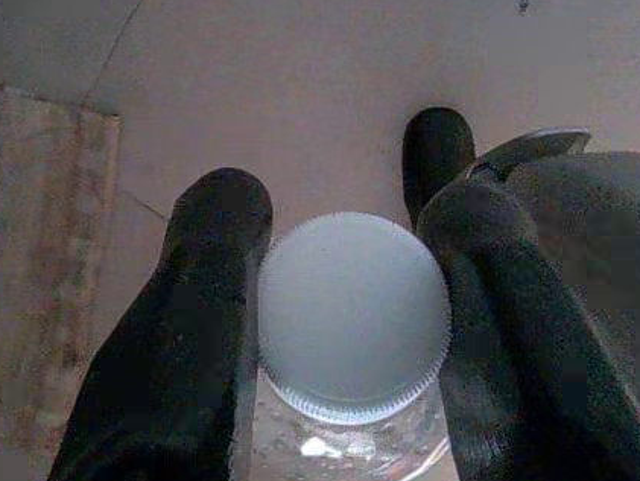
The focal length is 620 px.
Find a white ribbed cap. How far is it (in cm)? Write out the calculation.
Location: (353, 308)
Opposite edges: (354, 213), (354, 423)
Span in the image = 423 - 213 = 210 px
Physical span ≈ 2.9 cm
Distance from the camera = focal length · physical span / span in the image = 620 · 2.9 / 210 = 8.6 cm
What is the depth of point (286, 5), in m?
0.61
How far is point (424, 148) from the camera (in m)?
0.59
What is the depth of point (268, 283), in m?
0.09
